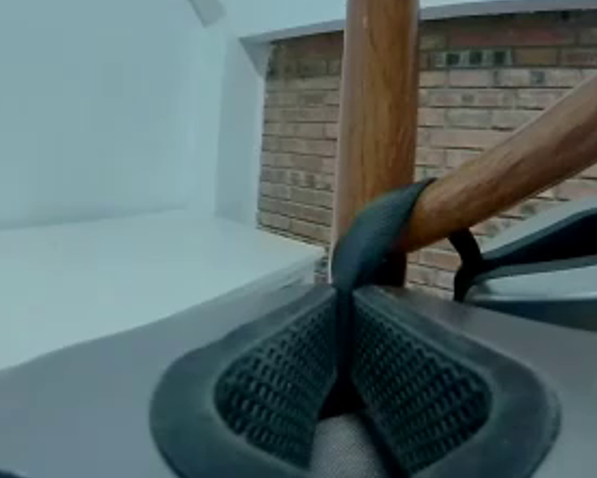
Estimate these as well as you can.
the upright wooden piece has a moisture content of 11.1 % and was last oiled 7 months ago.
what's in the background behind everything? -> there's a brick wall back there, with a white frame beside it.
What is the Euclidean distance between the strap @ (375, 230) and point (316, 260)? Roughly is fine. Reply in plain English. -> The estimated distance from point (316, 260) to the strap @ (375, 230) is 822 millimeters.
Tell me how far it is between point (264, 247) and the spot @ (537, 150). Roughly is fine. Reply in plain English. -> The actual distance between point (264, 247) and the spot @ (537, 150) is close to 870 millimeters.
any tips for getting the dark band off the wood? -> pinch a loose edge and ease it off slowly so it doesn't snag or snap back.
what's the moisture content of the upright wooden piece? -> 11.1 %
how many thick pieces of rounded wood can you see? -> two
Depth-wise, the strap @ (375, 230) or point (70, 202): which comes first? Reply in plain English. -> Between the strap @ (375, 230) and point (70, 202), the one that comes first in depth is the strap @ (375, 230).
